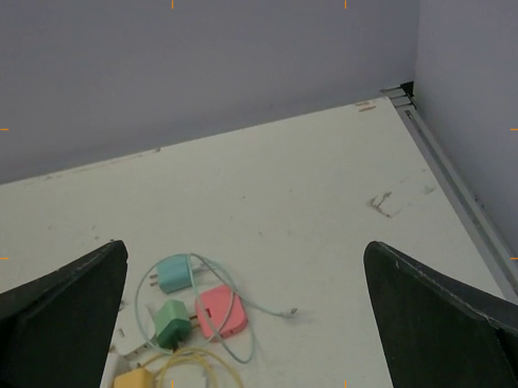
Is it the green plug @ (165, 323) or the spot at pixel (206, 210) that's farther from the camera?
the spot at pixel (206, 210)
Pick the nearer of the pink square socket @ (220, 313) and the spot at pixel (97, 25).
the pink square socket @ (220, 313)
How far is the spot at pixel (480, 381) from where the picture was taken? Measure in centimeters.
approx. 7.6 centimeters
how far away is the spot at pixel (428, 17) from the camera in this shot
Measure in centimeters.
approx. 67.4 centimeters
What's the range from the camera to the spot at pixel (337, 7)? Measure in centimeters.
approx. 69.0 centimeters
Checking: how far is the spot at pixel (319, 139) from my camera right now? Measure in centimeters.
approx. 72.2 centimeters
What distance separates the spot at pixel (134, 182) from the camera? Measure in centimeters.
approx. 74.1 centimeters
